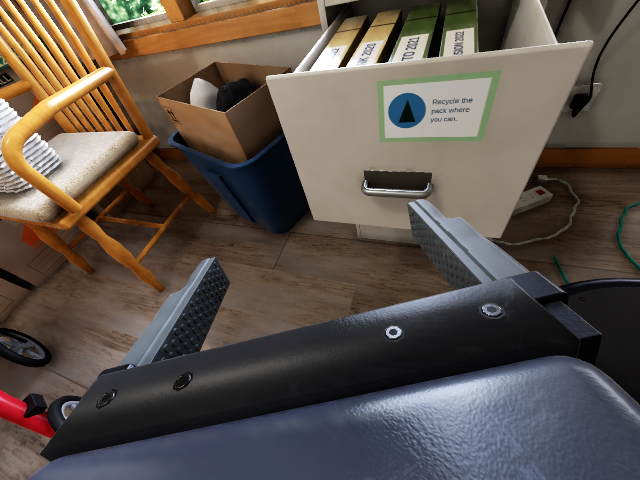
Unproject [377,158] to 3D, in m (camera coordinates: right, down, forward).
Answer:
(0.085, -0.120, 0.400)

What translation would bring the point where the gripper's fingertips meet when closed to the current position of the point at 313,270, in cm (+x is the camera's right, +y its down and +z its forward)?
(-1.9, 10.7, 82.7)

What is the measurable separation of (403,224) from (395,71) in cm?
25.9

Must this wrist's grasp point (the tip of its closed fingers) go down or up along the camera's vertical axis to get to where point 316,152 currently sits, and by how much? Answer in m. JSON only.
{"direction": "up", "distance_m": 0.140}

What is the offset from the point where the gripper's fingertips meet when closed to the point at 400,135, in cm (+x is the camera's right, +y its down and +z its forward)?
(11.1, -14.1, 20.4)

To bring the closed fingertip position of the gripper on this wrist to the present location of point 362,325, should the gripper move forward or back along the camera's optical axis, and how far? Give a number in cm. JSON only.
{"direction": "back", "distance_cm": 9.3}

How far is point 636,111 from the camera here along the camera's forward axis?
836mm

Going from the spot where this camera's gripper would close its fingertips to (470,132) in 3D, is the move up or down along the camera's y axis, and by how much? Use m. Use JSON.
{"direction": "up", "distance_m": 0.133}

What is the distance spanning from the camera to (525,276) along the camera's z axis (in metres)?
0.076

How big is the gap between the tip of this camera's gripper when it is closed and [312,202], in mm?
376

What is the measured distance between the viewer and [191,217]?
1.326 m

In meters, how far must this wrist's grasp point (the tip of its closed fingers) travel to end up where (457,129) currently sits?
0.281

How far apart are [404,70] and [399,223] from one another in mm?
257

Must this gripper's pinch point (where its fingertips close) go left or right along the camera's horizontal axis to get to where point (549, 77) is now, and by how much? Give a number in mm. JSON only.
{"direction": "right", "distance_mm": 228}

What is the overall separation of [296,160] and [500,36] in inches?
19.51

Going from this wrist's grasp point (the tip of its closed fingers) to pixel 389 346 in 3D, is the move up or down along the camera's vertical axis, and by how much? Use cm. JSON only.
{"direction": "down", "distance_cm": 1.9}

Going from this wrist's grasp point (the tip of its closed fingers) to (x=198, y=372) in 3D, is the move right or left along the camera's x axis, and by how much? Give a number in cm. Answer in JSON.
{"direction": "left", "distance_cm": 2.5}

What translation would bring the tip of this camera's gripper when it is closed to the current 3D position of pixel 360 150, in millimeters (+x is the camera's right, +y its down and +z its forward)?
(63, -134, 242)

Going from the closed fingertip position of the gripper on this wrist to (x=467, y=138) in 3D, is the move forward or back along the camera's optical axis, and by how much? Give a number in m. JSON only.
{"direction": "forward", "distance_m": 0.180}

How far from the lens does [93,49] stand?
776 millimetres
